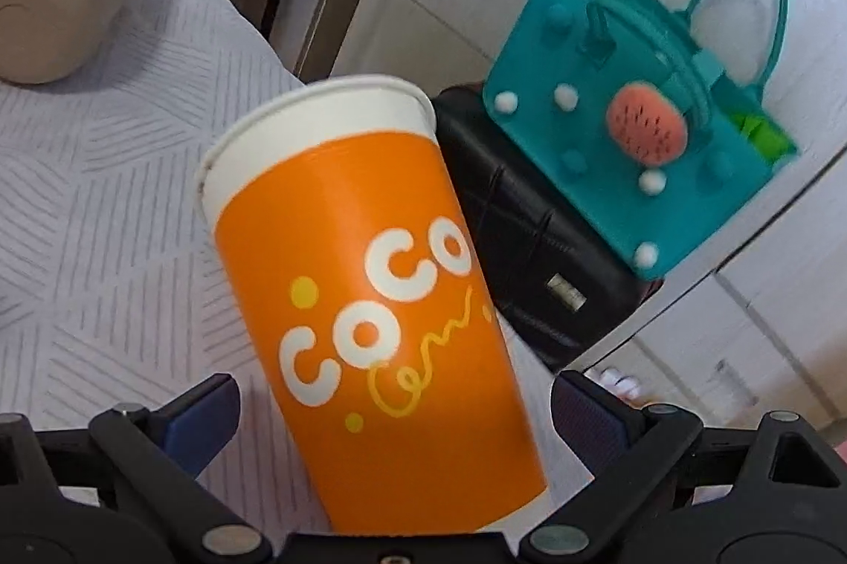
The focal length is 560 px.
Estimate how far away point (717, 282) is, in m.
0.688
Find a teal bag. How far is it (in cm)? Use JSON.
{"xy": [603, 88], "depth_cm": 49.3}
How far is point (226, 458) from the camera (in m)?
0.162
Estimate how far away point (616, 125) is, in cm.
47.1
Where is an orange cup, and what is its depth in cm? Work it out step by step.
Location: (330, 208)
Edges: (260, 356), (486, 286)
Size in the image = sqrt((486 - 260)^2 + (356 - 286)^2) = 237 px
Actual size: about 6.5 cm
Depth = focal length * actual size / size in the image = 560 * 6.5 / 237 = 15.4 cm
